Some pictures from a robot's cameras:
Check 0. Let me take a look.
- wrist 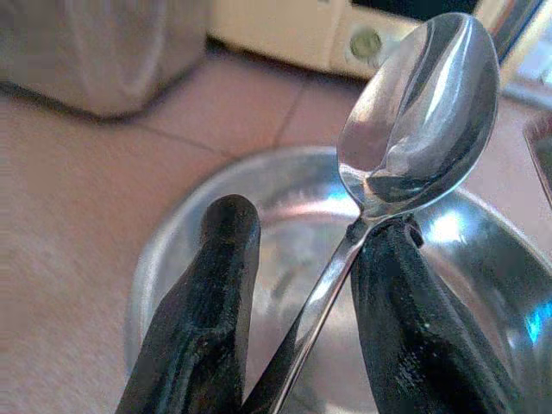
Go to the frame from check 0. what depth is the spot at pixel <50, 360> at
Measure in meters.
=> 0.121 metres.
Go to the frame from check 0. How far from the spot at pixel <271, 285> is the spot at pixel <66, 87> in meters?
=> 0.148 metres.
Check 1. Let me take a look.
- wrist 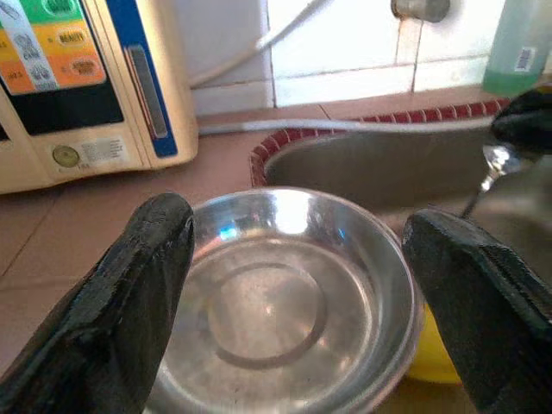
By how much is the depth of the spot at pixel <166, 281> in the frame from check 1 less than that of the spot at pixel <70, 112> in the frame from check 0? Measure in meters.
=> 0.123 metres.
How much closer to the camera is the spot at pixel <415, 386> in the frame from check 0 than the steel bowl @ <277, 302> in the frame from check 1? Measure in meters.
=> 0.156 metres.
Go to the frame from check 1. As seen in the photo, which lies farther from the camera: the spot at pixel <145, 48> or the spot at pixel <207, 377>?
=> The spot at pixel <145, 48>.
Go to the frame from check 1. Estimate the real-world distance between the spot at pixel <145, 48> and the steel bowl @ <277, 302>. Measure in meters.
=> 0.205 metres.
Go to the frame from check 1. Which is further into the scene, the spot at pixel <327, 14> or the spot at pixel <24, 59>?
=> The spot at pixel <327, 14>.
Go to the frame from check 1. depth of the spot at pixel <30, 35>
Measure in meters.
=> 0.234 metres.
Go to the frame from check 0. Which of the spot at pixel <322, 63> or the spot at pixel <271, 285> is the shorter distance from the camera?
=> The spot at pixel <271, 285>.
